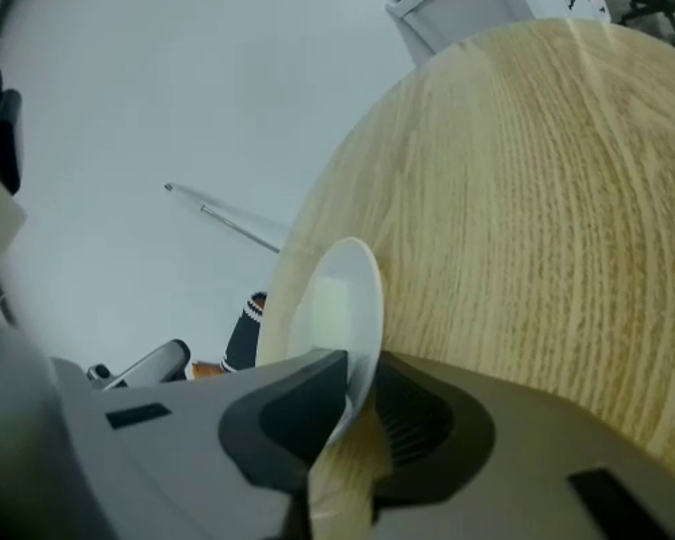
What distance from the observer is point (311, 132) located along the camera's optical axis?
645 mm

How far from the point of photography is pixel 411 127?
0.177 meters

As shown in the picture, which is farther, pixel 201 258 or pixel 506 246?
pixel 201 258

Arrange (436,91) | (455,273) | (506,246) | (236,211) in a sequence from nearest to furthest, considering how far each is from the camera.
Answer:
(506,246)
(455,273)
(436,91)
(236,211)

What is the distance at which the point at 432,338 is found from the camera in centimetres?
9.4

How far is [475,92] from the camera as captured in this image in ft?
0.354

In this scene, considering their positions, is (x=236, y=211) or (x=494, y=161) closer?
(x=494, y=161)

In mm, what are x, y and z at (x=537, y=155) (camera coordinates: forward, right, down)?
(64, 99, -56)

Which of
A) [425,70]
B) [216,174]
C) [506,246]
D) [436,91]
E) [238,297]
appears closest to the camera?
[506,246]

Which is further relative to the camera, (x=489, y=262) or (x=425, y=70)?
(x=425, y=70)

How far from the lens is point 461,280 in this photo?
3.54 inches

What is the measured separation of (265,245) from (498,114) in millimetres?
787

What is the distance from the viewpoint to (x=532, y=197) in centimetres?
6.5

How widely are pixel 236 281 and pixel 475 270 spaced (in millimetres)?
1004

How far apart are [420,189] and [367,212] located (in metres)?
0.061

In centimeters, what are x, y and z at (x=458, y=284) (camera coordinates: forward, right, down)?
(9.1, 6.0, 0.8)

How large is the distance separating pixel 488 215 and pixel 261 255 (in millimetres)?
902

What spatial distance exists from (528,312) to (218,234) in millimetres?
932

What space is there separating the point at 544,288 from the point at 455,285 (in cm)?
4.2

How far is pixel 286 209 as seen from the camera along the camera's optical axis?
0.796 metres

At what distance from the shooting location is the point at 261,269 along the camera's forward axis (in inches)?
36.44

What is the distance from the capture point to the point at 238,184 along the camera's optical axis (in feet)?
2.280

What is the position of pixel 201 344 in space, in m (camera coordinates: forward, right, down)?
(1.093, -0.806, 0.447)
